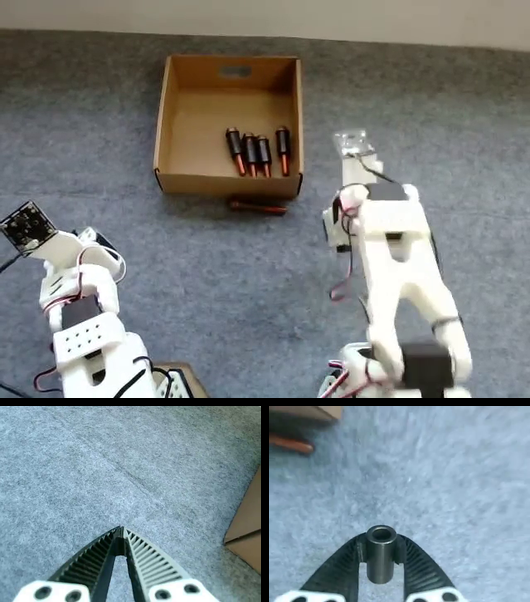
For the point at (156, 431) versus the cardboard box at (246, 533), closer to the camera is the cardboard box at (246, 533).
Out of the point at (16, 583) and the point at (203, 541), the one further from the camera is the point at (203, 541).
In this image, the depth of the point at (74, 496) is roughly 7 inches.
